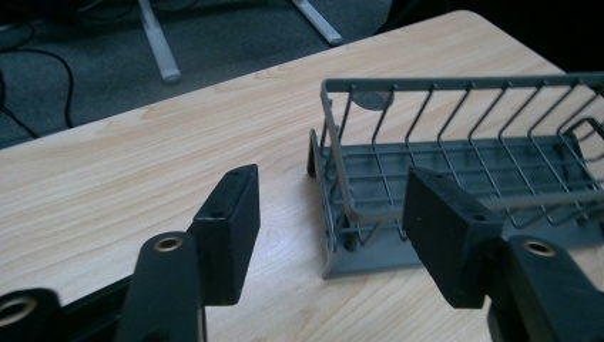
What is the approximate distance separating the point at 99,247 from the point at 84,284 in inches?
1.03

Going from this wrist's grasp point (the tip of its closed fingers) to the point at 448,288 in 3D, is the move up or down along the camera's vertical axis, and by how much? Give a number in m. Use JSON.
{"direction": "down", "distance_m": 0.021}

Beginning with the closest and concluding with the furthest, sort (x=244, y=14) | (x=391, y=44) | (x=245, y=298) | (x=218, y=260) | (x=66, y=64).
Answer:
1. (x=218, y=260)
2. (x=245, y=298)
3. (x=391, y=44)
4. (x=66, y=64)
5. (x=244, y=14)

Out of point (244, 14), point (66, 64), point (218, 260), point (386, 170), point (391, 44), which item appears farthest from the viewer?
point (244, 14)

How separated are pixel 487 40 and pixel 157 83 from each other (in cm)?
115.7

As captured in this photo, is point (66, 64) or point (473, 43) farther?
point (66, 64)

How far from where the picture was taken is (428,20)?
426mm

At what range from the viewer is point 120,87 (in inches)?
46.56

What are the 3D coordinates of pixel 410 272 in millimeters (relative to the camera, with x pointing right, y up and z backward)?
(81, -76, -230)

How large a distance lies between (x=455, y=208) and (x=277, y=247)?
0.578 feet

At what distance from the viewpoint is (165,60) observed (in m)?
1.23

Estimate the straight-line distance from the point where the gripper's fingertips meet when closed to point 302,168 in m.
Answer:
0.16

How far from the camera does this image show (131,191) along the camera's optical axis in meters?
0.25

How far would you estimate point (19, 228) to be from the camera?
22.6 centimetres

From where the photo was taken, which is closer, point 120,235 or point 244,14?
point 120,235

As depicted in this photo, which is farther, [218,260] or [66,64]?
[66,64]

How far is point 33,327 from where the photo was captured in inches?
2.03

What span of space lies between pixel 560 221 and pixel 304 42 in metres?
1.38

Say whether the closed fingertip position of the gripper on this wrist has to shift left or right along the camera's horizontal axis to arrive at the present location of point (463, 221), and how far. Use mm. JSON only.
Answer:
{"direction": "right", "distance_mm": 27}

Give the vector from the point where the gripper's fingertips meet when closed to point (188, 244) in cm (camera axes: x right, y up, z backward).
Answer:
(-3.4, -0.8, 4.6)

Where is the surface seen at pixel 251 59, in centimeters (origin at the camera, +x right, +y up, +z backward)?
(-22.0, 48.6, -133.8)

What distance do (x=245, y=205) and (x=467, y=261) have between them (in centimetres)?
5.6

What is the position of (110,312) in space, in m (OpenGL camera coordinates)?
(-0.040, -0.029, -0.063)

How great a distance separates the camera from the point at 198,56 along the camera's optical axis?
1320mm

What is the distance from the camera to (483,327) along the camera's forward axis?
21.3 cm

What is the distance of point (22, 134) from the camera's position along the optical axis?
103.4cm

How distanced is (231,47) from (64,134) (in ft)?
3.98
